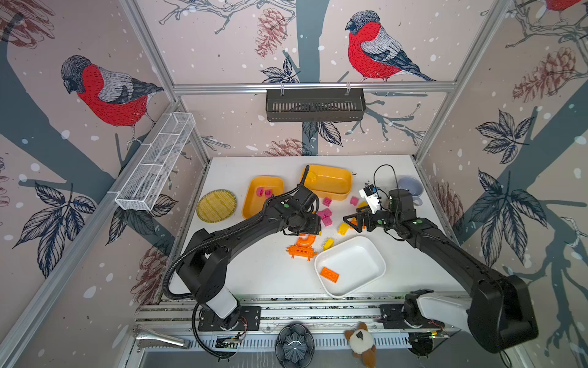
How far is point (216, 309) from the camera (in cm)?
57.4
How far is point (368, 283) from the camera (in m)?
0.764
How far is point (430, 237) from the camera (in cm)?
56.3
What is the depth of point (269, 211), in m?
0.587
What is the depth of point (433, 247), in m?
0.551
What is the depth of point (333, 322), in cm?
74.0
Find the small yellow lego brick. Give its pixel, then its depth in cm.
(329, 244), 90.1 cm
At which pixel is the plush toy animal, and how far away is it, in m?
(360, 340), 0.677 m
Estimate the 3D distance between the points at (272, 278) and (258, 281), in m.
0.050
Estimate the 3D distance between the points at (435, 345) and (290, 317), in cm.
46.5
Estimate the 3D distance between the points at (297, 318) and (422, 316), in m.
0.388
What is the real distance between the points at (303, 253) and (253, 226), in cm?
41.8
